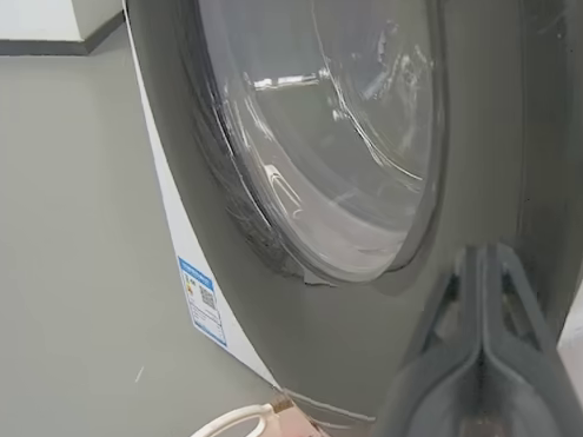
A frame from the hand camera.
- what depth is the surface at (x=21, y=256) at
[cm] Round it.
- 107 cm.
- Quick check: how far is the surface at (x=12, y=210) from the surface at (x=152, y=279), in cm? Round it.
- 37 cm.
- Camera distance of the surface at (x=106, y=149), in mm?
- 1401 mm.
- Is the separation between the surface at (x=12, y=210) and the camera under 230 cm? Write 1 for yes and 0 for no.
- 1
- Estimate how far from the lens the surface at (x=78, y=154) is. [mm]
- 1385 mm.
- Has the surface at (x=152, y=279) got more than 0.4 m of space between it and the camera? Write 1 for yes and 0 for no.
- 1
